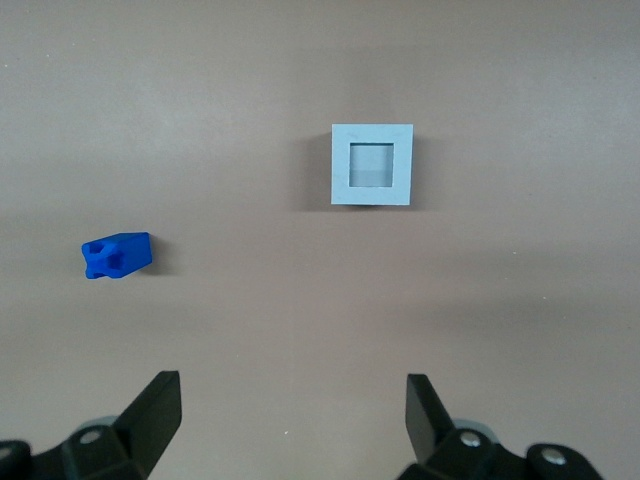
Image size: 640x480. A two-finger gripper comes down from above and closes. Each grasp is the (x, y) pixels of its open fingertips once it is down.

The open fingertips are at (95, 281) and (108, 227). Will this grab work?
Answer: Yes

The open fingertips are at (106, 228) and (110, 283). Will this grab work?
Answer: Yes

